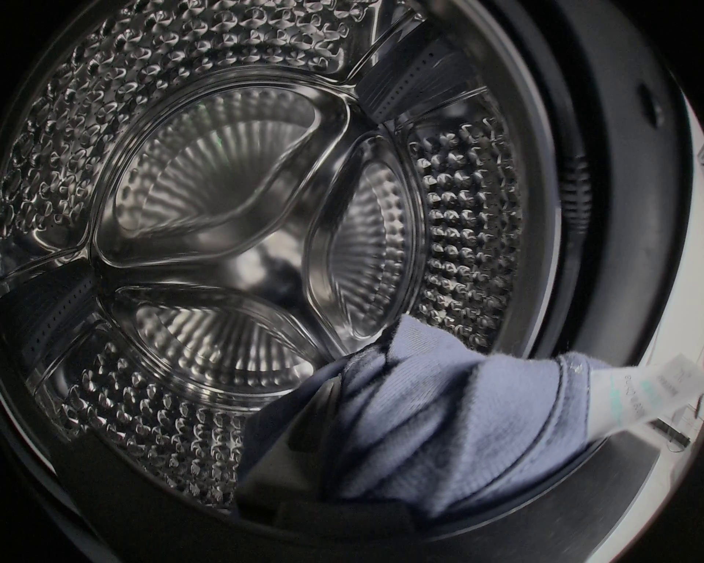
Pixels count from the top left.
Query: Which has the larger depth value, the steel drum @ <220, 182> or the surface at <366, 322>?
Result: the surface at <366, 322>
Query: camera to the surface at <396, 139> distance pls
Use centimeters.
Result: 24.7 centimetres
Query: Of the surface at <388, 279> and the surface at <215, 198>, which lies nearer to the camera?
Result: the surface at <215, 198>
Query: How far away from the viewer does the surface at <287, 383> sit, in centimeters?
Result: 26.3 centimetres
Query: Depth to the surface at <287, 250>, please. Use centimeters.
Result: 21.6 centimetres
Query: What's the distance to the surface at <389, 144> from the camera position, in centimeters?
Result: 25.0 centimetres
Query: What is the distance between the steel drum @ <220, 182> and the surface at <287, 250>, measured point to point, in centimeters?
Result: 10.8 centimetres
